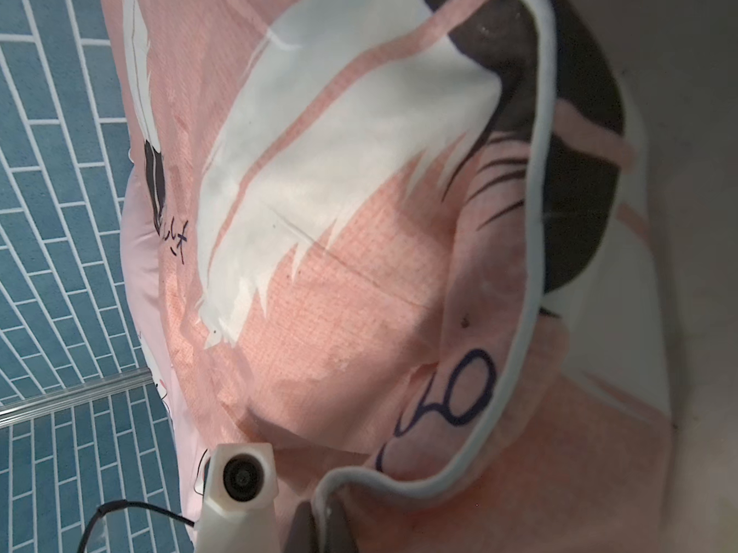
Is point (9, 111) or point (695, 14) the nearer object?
point (695, 14)

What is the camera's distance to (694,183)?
0.336 ft

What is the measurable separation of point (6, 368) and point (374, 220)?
0.98 metres

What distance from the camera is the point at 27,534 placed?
23.90 inches

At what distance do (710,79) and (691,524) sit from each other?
0.11 m

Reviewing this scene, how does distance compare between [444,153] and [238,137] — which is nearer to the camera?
[444,153]

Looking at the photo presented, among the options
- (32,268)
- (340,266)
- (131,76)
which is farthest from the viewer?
(32,268)

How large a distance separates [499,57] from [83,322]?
2.907 feet

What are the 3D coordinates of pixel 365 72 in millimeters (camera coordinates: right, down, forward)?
(-2, -47, 96)

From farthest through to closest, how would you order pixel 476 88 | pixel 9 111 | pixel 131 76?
pixel 9 111
pixel 131 76
pixel 476 88

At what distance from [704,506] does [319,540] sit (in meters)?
0.10

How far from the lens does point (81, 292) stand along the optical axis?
64.0 centimetres

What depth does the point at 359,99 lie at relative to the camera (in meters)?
0.10

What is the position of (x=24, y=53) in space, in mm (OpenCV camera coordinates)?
(-409, -248, 392)

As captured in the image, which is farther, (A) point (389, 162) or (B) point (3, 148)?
(B) point (3, 148)

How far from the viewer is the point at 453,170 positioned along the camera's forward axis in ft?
0.30

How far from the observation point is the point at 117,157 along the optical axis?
52.4 cm

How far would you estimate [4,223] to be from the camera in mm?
490

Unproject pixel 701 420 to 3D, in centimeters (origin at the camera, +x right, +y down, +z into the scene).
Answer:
(8.4, 3.5, 10.9)

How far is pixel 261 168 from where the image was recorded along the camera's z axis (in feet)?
0.38

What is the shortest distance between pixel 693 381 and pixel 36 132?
0.67 meters

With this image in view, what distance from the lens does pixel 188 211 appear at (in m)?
0.21
